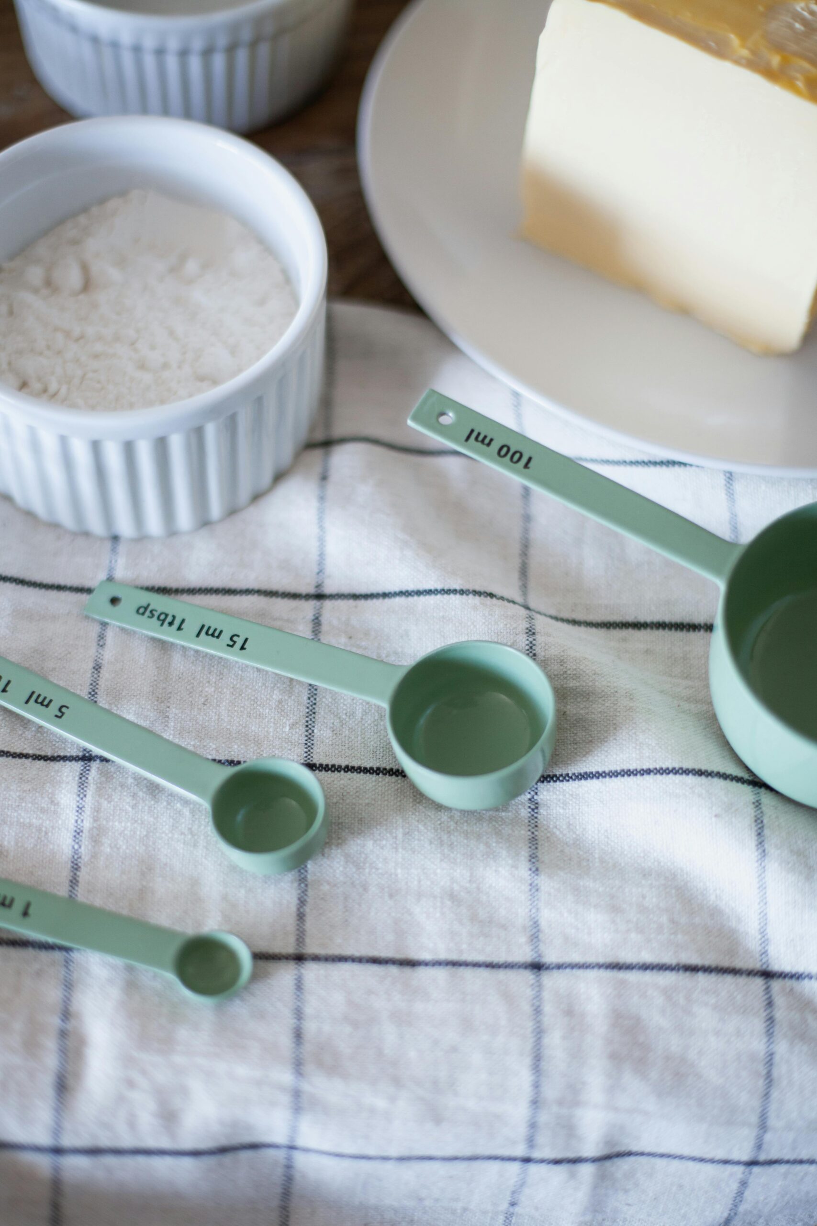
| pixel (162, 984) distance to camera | 15.6 inches. |
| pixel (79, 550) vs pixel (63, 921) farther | Pixel (79, 550). |
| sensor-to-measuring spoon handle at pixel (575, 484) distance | 16.8 inches. |
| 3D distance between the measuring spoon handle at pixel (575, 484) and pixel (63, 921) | 6.3 inches. |
